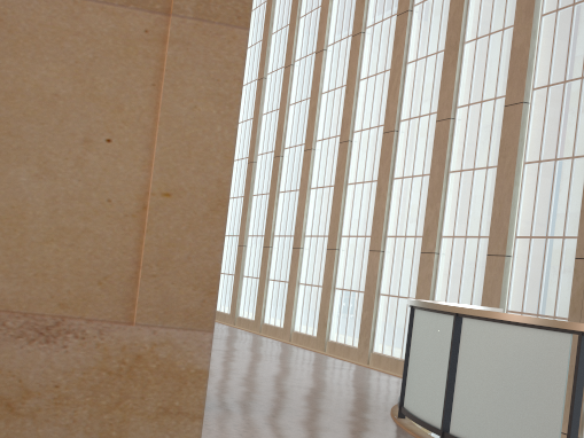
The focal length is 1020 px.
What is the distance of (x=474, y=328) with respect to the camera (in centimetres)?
1227

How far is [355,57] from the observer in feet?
109

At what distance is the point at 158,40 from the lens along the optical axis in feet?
22.1

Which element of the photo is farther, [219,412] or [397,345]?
[397,345]

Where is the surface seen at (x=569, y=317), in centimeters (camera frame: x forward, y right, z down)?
(2075, 557, 199)

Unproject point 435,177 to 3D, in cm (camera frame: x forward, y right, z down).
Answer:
(2692, 374, -108)

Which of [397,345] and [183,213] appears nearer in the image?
[183,213]

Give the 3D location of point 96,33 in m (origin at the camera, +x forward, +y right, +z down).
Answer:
(6.61, -1.27, -1.21)

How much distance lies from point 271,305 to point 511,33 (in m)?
16.5

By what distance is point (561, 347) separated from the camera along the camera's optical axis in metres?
10.7

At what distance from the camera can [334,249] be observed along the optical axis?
3268 centimetres

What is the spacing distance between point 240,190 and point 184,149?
3701cm

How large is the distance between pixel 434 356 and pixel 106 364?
7.53 metres

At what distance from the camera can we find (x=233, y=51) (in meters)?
6.90

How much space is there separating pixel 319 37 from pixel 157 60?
30.3m

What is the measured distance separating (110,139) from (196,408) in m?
1.89

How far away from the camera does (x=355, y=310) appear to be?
30911mm

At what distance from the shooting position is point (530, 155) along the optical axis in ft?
76.0

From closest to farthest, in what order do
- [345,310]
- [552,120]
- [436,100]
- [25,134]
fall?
[25,134], [552,120], [436,100], [345,310]

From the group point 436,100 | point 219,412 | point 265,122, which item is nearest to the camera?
point 219,412

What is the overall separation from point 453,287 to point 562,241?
4.49 m

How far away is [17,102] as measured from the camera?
6424 mm

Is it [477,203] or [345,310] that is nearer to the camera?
[477,203]
